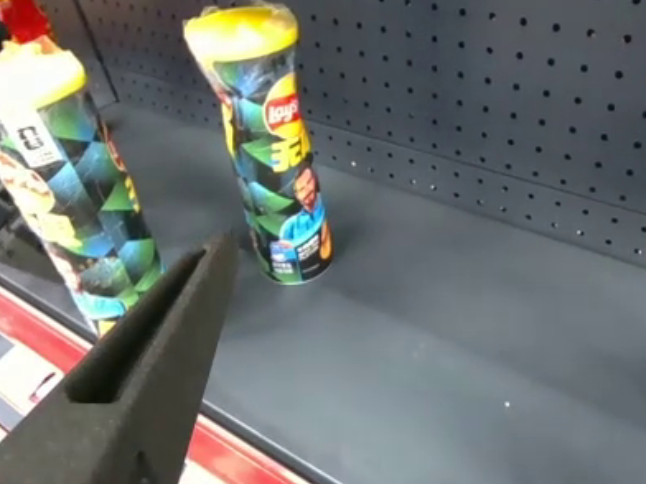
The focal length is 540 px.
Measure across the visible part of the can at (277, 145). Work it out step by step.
Actual size ≈ 21.1 cm
Endpoints: (234, 9), (319, 274)
Apparent size = √((319 - 234)² + (274 - 9)²) = 278 px
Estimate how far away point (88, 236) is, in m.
0.322
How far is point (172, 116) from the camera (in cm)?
69.9
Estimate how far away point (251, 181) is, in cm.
38.5
